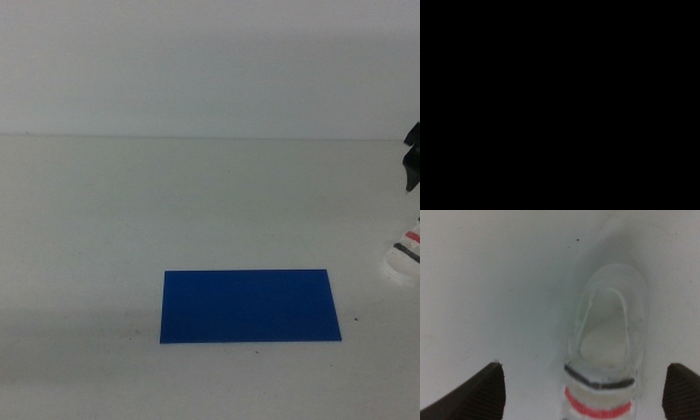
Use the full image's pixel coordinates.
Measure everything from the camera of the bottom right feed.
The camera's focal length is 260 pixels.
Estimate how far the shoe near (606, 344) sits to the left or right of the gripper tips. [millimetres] My estimate is 20 mm to the right.
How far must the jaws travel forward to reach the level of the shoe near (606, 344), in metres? 0.062 m in the pointing direction.
